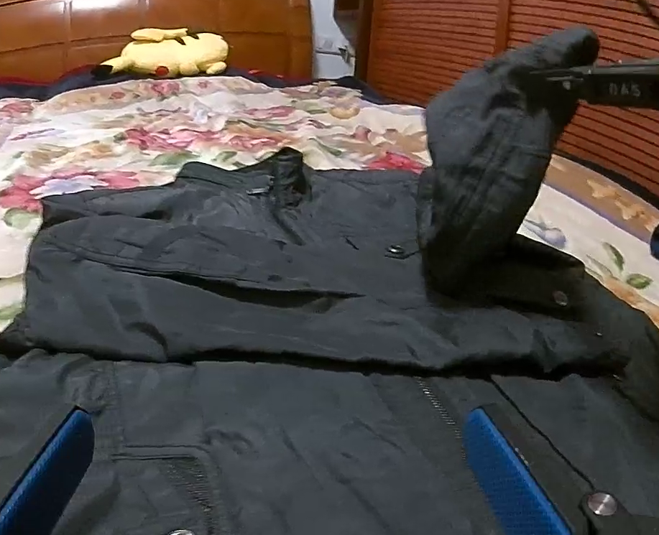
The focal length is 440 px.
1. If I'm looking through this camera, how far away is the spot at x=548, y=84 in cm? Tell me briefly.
Estimated at 23.7 cm.
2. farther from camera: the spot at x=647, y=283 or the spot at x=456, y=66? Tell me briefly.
The spot at x=456, y=66 sits farther back.
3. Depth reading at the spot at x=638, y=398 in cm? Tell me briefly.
About 23.9 cm.
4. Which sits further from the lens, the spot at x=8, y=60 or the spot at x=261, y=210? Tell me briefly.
The more distant is the spot at x=8, y=60.
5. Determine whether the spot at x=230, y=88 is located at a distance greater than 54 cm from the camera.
Yes
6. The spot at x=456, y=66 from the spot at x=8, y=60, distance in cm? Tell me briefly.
The distance is about 145.9 cm.
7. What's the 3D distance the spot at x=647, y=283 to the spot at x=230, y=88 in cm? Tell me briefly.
About 119.8 cm.
